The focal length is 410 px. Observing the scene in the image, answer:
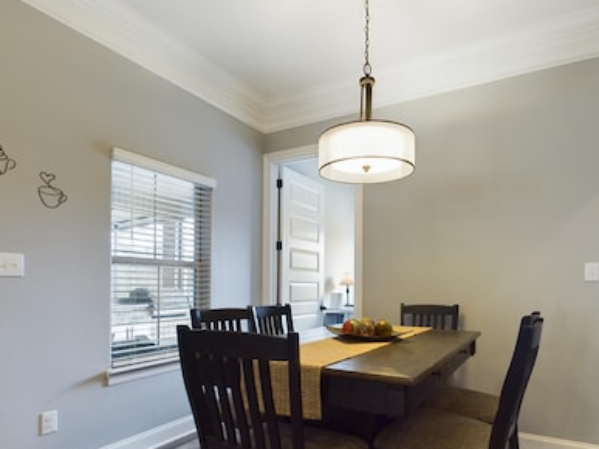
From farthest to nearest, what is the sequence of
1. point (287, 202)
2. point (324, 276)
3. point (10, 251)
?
point (324, 276), point (287, 202), point (10, 251)

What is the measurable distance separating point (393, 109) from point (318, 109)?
0.69m

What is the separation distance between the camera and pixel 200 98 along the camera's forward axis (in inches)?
132

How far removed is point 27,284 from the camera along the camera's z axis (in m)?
2.17

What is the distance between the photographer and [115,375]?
250cm

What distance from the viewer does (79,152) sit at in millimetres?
2502

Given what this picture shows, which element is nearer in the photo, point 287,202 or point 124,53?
point 124,53

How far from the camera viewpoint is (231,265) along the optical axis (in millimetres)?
3484

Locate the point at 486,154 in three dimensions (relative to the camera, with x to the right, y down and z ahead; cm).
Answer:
(132, -48, 292)

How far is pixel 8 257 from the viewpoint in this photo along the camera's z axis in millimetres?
2106

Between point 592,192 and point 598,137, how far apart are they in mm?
344

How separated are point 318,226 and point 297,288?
795 mm

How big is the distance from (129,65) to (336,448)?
2.61 m

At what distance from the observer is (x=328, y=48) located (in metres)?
3.10

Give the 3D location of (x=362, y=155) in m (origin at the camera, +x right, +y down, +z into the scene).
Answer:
(0.29, -0.30, 1.92)

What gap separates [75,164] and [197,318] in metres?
1.18

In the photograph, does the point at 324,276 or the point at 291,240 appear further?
the point at 324,276

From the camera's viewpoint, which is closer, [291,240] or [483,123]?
[483,123]

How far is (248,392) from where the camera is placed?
1139 mm

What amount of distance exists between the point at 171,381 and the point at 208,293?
0.71m

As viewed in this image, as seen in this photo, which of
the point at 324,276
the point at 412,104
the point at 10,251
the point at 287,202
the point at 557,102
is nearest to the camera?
the point at 10,251

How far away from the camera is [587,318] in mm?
2436

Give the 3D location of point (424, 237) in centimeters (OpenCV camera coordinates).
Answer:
(96, 11, 309)
